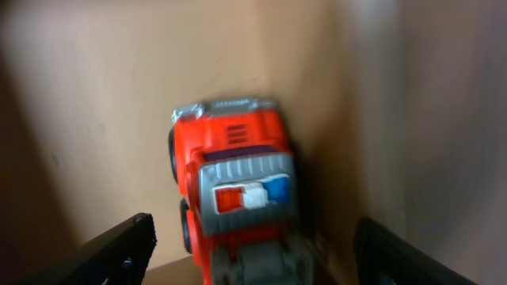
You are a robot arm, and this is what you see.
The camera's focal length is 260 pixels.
* **end effector lateral offset to the red toy fire truck at pixel [231, 154]:** left by 0.3 inches
* **axial distance tip to the red toy fire truck at pixel [231, 154]:** 1.2 inches
* **EE vertical move in image to aim at the red toy fire truck at pixel [231, 154]:** up
